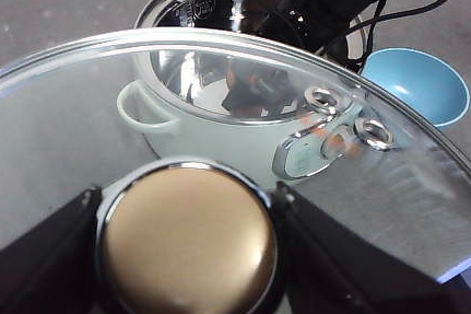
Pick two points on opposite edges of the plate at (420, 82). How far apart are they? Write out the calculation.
Physical size ≈ 11.3 cm
Edge pixels: (378, 50), (465, 112)
Apparent size = √((465 - 378)² + (112 - 50)²) = 107 px
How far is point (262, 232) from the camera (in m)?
0.11
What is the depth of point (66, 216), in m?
0.11
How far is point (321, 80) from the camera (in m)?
0.20
